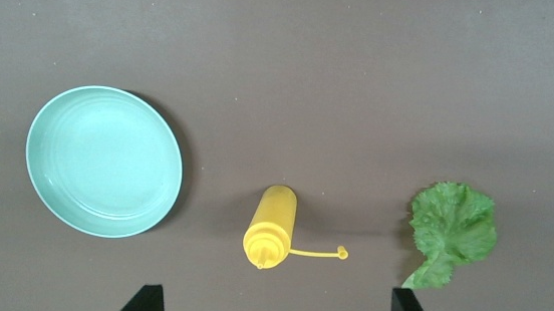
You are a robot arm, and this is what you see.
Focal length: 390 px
Q1. Tell me the name of whichever is closer to the gripper's fingertips, the lettuce seen at (452,223) or the yellow squeeze bottle seen at (269,234).
A1. The yellow squeeze bottle.

Q2. To reach the mint-green plate seen at (104,158), which way would the lettuce seen at (452,223) need to slide across the image, right or left?
A2. Left.

Q3. In the image, to move the mint-green plate seen at (104,158) to the yellow squeeze bottle seen at (269,234), is the direction down or up?
A3. Down.

